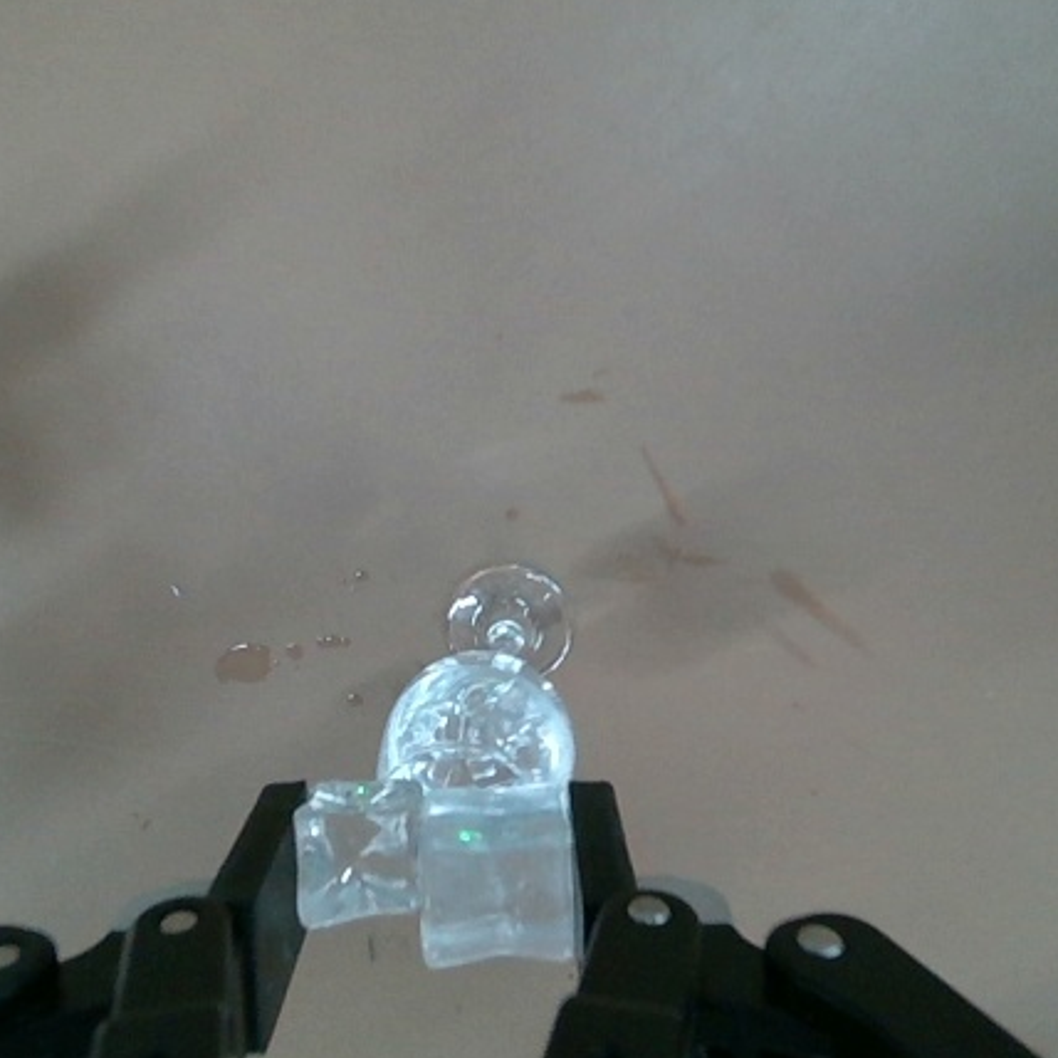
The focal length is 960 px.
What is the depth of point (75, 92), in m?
0.491
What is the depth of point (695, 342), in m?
0.486
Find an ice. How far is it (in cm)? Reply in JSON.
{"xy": [354, 824], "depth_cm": 14.5}
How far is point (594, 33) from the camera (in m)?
0.457
